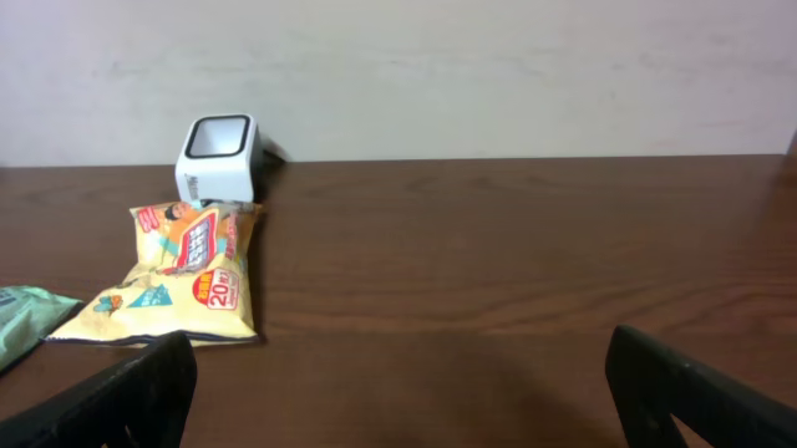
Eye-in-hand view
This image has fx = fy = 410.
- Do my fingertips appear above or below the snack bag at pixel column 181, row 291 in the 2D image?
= below
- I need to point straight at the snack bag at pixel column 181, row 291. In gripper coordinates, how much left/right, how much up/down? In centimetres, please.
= 16.0 left; 10.0 down
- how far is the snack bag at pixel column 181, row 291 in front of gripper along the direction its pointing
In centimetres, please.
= 17.8
